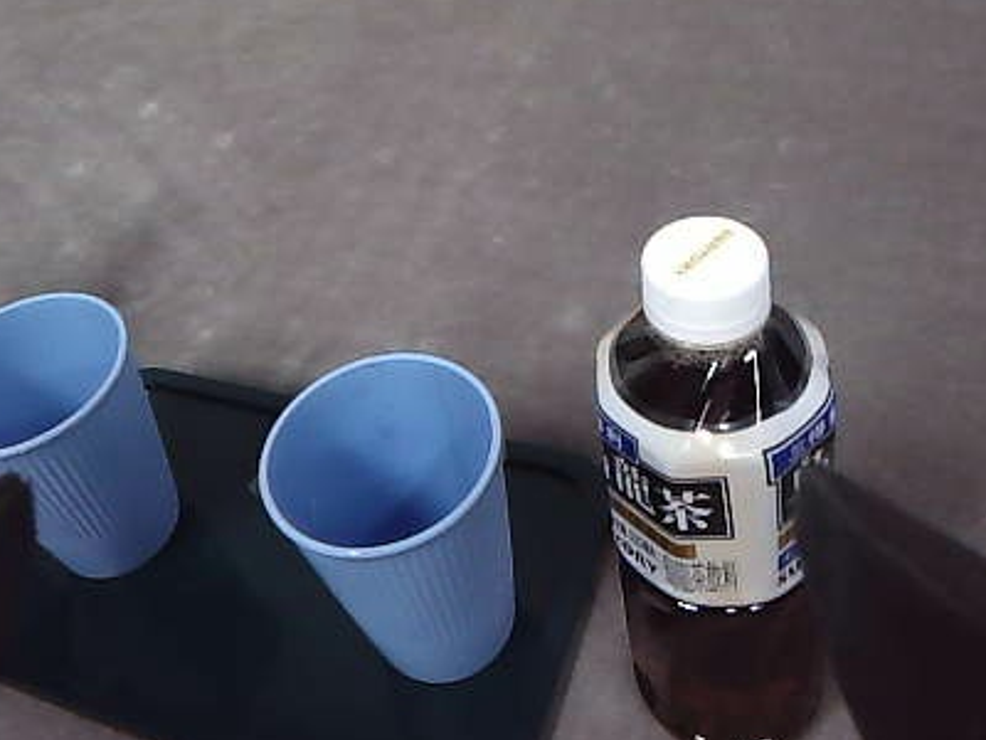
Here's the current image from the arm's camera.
**In this image, how far are the gripper's fingertips from the bottle seen at (716,388)?
(A) 54.3 centimeters
(B) 30.4 centimeters
(C) 17.0 centimeters**
C

**In this image, how far are the gripper's fingertips from the tray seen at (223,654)?
(A) 16.9 centimeters
(B) 35.3 centimeters**
B

**In this image, how far are the gripper's fingertips from the blue cup seen at (35,395)?
(A) 354.3 centimeters
(B) 169.1 centimeters
(C) 38.5 centimeters
(D) 80.7 centimeters**
C

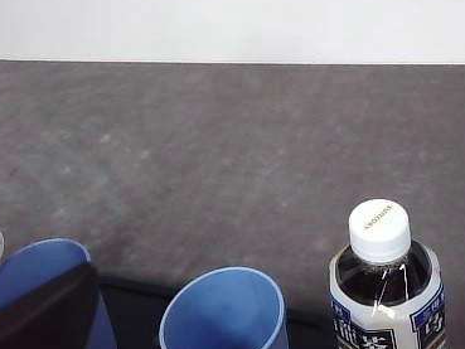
**In this image, how far are the gripper's fingertips from the bottle seen at (387,291)?
(A) 25.5 centimeters
(B) 17.7 centimeters**
B

**In this image, how far are the gripper's fingertips from the blue cup seen at (222,329)?
(A) 32.1 centimeters
(B) 19.2 centimeters
(C) 53.8 centimeters**
A

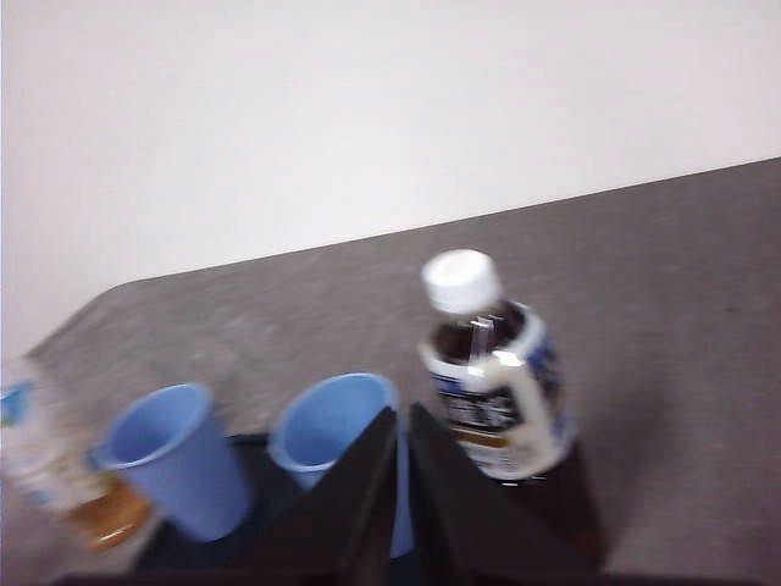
**In this image, how far are the gripper's fingertips from the bottle seen at (489,357)?
(A) 3.1 centimeters
(B) 8.8 centimeters
(C) 14.9 centimeters
(D) 5.2 centimeters**
C

**In this image, how far are the gripper's fingertips from the blue cup seen at (199,476)?
(A) 19.1 centimeters
(B) 58.4 centimeters
(C) 33.4 centimeters
(D) 11.0 centimeters**
C

